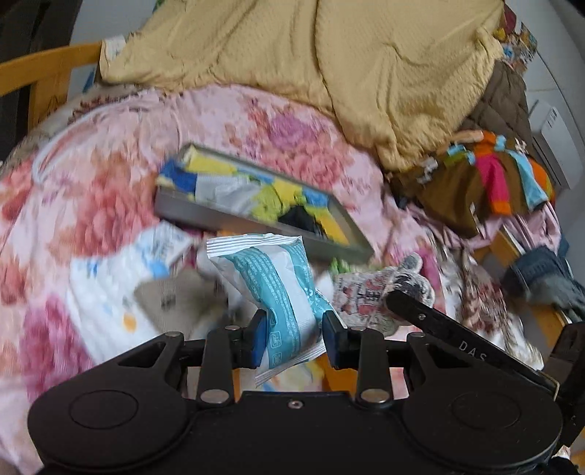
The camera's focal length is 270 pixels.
Is pixel (116, 293) further away from the camera than pixel (331, 105)? Answer: No
Pixel (404, 110) — depth? Reply in plain English. Answer: Somewhere near 0.786 m.
From the camera, how far is pixel (465, 209)? Reply in plain English. Answer: 0.574 m, roughly.
distance from camera to pixel (431, 198)? Reply in plain English. Answer: Depth: 0.630 m.
What's the distance to pixel (438, 277) from the camera position? Reply in plain English. Answer: Somewhere near 0.515 m.
please estimate depth for pixel (75, 181)
Reply in plain English. Answer: Roughly 0.224 m.
For the log: distance between pixel (404, 110) and pixel (331, 105)? Reply in plain English. Answer: 0.283 m or so.
